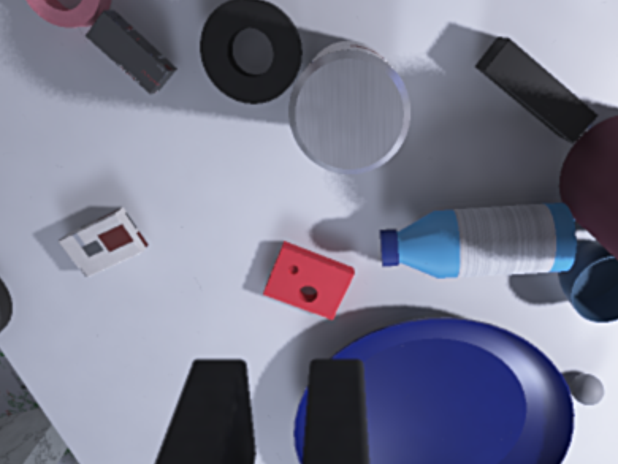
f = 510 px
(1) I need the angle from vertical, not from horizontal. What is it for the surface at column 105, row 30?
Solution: approximately 90 deg
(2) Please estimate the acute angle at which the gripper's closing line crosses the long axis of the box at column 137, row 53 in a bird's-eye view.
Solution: approximately 44 deg
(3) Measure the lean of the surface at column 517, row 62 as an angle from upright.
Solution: approximately 90 deg
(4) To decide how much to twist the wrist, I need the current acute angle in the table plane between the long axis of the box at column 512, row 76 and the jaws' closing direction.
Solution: approximately 35 deg
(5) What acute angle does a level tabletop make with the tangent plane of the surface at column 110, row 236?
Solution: approximately 0 deg
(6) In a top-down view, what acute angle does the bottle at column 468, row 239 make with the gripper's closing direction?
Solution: approximately 5 deg
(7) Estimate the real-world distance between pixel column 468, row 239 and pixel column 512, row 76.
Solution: approximately 12 cm
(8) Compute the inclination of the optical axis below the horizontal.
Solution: approximately 67 deg
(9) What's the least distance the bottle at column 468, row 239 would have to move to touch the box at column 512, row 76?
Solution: approximately 5 cm
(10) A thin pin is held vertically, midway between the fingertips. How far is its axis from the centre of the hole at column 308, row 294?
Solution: approximately 15 cm
